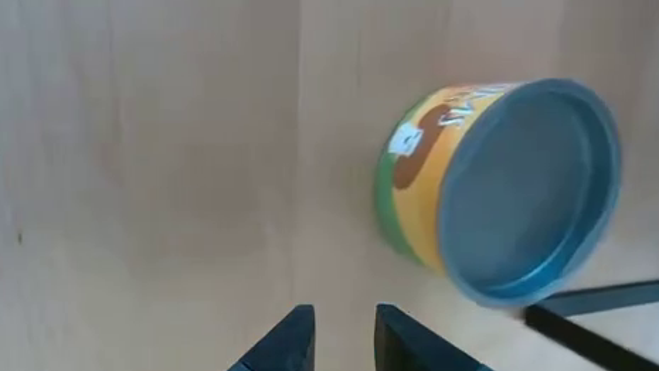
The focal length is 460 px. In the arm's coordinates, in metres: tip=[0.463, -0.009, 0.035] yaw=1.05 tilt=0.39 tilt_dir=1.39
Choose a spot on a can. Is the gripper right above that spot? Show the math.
Can: pixel (500, 189)
Going straight down, the gripper lands at: (287, 279)
Gap right in the image ≈ 0.053 m
Gap up in the image ≈ 0.029 m
Image right, in the arm's axes = (cos(yaw), sin(yaw)) = (cos(1.05), sin(1.05)) = (0.498, 0.867)
Image up, in the arm's axes = (-sin(yaw), cos(yaw)) = (-0.867, 0.498)
Move = gap right * image right + gap up * image up = 0.053 * (0.498, 0.867) + 0.029 * (-0.867, 0.498) = (0.001, 0.060) m
New position = tip + move = (0.463, -0.009) + (0.001, 0.060) = (0.464, 0.051) m
Length of the move = sqrt(0.001^2 + 0.060^2) = 0.060 m
Lined up (within 0.02 m)? 0.060 >= 0.02, so no
